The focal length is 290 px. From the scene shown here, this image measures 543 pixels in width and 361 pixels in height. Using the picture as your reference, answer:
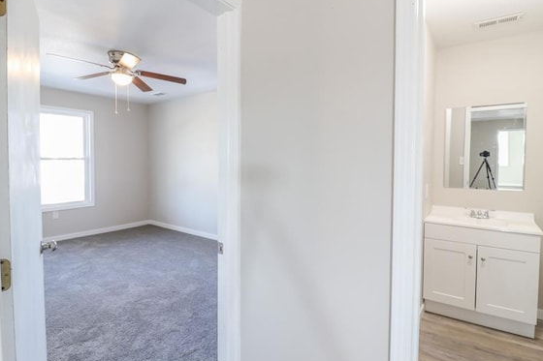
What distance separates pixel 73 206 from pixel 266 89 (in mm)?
5174

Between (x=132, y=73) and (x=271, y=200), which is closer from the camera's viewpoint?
(x=271, y=200)

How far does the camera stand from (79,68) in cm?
364

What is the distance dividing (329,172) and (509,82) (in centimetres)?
259

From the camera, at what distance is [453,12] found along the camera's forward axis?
2.19 m

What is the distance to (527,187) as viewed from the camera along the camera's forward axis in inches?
104

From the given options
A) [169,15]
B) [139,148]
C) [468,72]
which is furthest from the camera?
[139,148]

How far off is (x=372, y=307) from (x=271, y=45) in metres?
1.23

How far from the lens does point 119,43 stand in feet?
9.38

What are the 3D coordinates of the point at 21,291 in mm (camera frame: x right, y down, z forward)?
(-844, 376, 979)

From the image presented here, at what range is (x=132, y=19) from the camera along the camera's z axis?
94.1 inches

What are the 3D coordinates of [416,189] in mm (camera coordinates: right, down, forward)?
(521, 31, 1037)

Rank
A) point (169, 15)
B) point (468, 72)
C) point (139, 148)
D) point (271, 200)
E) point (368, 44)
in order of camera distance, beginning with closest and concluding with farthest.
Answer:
point (368, 44) < point (271, 200) < point (169, 15) < point (468, 72) < point (139, 148)

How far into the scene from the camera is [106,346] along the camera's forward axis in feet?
7.20

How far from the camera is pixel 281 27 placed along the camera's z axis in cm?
134

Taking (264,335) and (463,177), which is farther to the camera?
(463,177)

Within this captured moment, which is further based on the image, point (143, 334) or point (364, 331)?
point (143, 334)

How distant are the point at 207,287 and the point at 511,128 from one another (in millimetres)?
3441

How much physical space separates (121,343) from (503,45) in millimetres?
4167

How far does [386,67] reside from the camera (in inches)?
42.3

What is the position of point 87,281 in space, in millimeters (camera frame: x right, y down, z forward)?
(-2150, 1178, 3390)

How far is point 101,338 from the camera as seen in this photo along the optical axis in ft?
7.54

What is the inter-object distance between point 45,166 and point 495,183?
6303 mm
